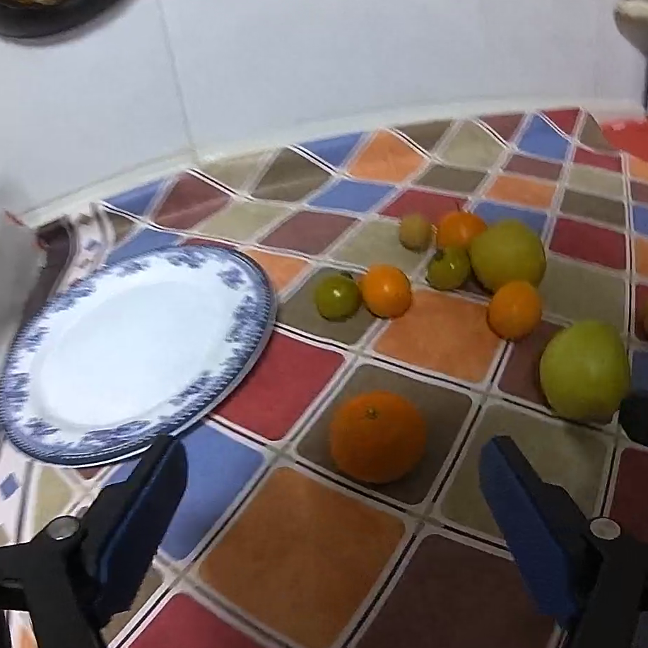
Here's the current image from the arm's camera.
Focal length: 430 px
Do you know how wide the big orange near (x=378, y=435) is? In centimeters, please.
4.3
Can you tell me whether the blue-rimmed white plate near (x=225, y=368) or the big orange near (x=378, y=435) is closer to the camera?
big orange
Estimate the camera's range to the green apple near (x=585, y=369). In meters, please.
0.173
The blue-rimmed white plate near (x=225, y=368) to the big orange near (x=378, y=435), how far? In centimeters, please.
10.6
